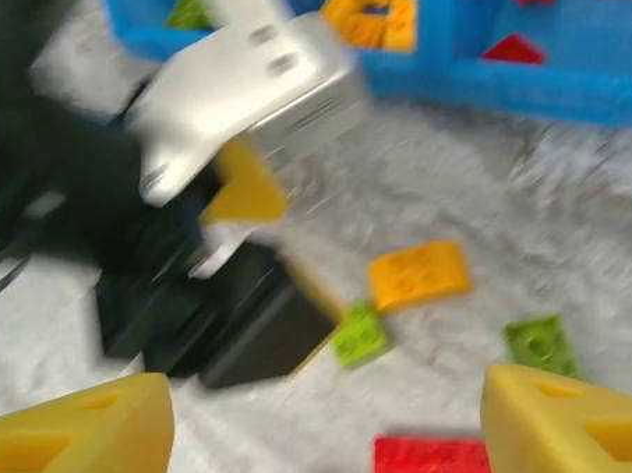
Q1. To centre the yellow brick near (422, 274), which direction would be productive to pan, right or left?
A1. right

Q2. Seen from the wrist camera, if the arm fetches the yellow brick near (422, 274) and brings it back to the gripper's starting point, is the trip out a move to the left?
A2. no

